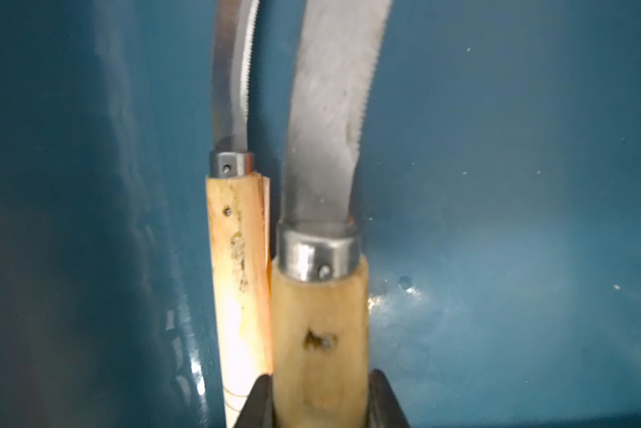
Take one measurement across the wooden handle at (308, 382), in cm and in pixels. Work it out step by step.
Actual span ≈ 1.9 cm
Edge pixels: (273, 383), (367, 382)
Span in the image = √((367 - 273)² + (383 - 382)²) = 94 px
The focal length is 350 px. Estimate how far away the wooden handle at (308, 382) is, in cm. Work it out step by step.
Distance = focal length × actual span / span in the image = 350 × 1.9 / 94 = 7.1 cm
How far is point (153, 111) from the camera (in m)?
0.138
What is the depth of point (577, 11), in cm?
12.3
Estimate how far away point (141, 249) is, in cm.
14.1
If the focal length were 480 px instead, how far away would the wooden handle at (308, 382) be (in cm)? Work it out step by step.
Distance = focal length × actual span / span in the image = 480 × 1.9 / 94 = 9.7 cm
